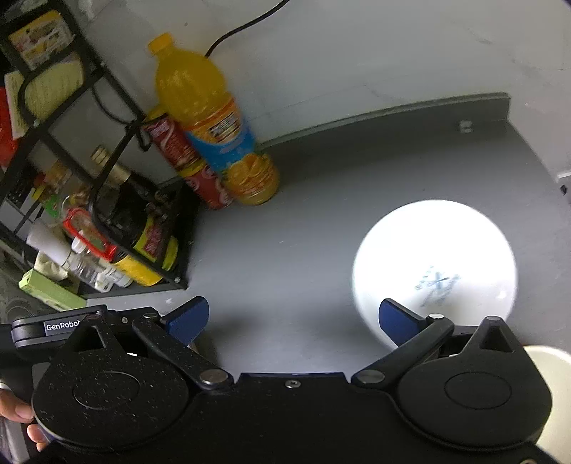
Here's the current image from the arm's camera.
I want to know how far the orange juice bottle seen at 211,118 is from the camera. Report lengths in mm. 284 mm
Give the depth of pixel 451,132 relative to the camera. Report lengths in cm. 35.3 cm
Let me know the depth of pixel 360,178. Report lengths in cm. 36.9 cm
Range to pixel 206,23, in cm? 24.7 cm
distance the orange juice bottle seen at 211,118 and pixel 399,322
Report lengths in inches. 11.4 in
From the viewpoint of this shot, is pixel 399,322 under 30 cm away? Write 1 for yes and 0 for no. 1
